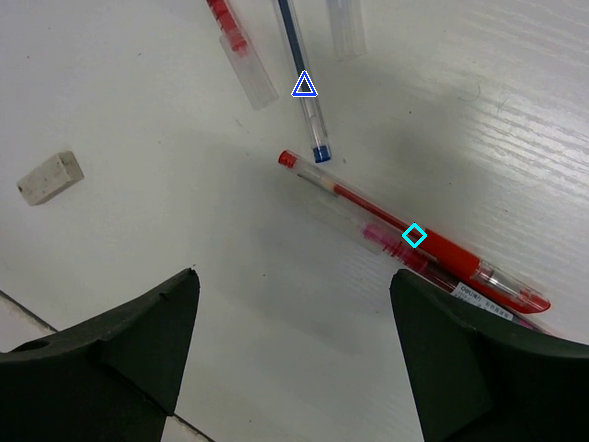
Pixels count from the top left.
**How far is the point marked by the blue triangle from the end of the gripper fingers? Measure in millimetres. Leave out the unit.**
98

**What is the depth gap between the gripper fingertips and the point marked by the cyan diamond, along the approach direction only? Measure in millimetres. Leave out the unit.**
32

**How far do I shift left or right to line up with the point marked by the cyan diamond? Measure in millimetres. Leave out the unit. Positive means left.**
-59

